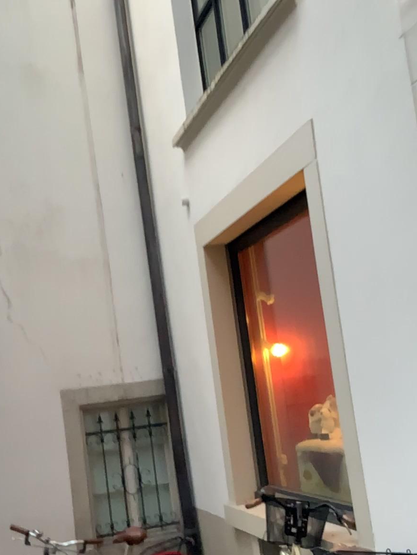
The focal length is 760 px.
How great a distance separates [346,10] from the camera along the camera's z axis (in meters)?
3.45

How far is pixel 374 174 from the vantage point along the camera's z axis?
3329 mm

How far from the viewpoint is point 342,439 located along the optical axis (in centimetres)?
372

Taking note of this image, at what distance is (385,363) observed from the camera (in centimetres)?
335

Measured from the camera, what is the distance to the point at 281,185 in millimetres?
4252

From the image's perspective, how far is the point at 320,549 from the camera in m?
3.33

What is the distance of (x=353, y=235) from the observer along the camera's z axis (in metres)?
3.55

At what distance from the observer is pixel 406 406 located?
3199 millimetres

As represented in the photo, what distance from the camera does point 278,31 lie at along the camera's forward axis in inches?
165
